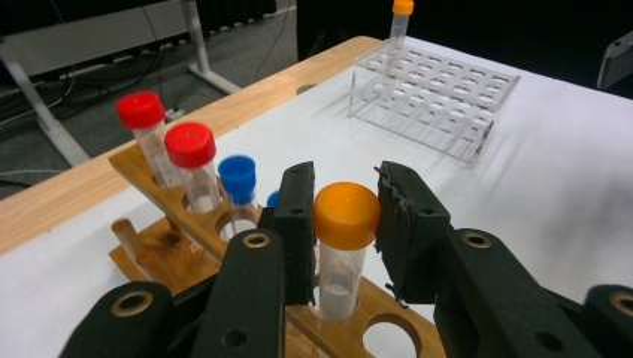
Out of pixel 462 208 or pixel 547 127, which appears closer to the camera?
pixel 462 208

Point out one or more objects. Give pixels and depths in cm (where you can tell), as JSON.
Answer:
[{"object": "clear acrylic tube rack", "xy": [433, 96]}, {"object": "orange screw cap", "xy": [347, 214], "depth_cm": 8.8}, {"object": "wooden test tube rack", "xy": [172, 249], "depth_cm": 23.7}]

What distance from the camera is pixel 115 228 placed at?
176mm

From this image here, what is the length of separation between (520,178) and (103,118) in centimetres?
168.6

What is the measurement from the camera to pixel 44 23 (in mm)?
1454

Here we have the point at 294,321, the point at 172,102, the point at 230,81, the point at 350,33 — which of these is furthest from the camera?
the point at 230,81

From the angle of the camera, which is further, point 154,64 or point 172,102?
point 154,64

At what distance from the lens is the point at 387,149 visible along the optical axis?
354 millimetres

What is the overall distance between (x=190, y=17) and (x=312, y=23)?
59.3cm

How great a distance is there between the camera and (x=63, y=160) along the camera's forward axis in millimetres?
1272

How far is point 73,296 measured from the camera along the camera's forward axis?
8.88 inches

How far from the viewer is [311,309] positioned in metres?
0.14

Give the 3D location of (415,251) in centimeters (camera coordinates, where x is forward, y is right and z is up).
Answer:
(7.5, 2.3, -1.7)

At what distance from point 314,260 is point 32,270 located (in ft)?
0.86

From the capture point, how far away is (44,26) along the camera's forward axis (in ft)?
4.80

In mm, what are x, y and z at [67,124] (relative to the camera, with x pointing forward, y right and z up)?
(1441, -1115, 247)

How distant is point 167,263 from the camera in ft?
0.75

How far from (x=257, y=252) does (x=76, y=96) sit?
200.2 centimetres
